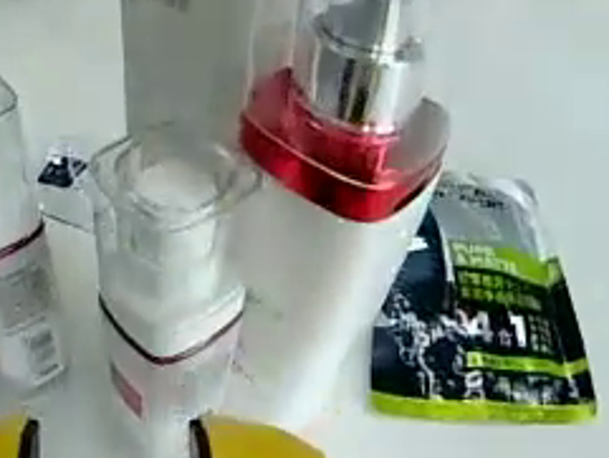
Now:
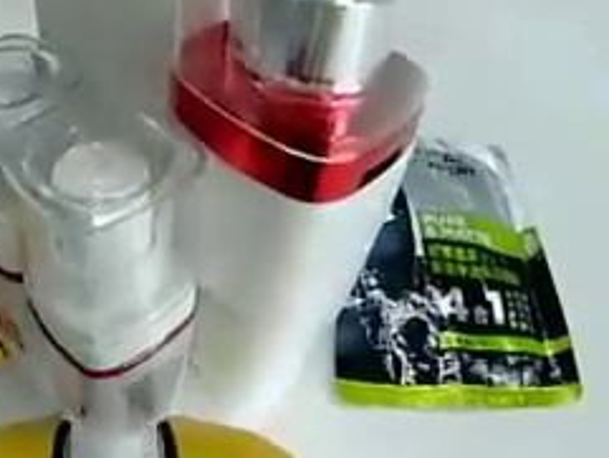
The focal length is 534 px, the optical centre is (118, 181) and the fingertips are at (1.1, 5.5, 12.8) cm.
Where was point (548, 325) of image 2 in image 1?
[566, 348]
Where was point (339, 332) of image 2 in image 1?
[375, 348]
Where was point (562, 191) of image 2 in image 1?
[585, 217]
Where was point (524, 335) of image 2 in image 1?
[544, 357]
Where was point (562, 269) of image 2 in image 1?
[582, 298]
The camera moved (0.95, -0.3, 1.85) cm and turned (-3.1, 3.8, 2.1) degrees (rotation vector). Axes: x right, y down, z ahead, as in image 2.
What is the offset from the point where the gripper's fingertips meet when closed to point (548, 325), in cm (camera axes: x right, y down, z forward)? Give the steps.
Match in image 1: (566, 348)
Lens distortion: too large to triangulate
Depth ≈ 16.8 cm
Right of the camera ≈ 18.5 cm
Down from the camera ≈ 6.2 cm
From the fingertips = (right, down, depth) - fingertips = (18.5, 6.2, 16.8) - (1.1, 5.5, 12.8) = (17.4, 0.7, 4.0) cm
Between the fingers? no
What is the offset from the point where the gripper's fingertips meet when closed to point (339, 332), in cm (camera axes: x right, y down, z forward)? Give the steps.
Match in image 1: (375, 348)
Lens distortion: too large to triangulate
Depth ≈ 18.1 cm
Right of the camera ≈ 8.2 cm
Down from the camera ≈ 5.6 cm
From the fingertips = (right, down, depth) - fingertips = (8.2, 5.6, 18.1) - (1.1, 5.5, 12.8) = (7.1, 0.1, 5.3) cm
Between the fingers? no
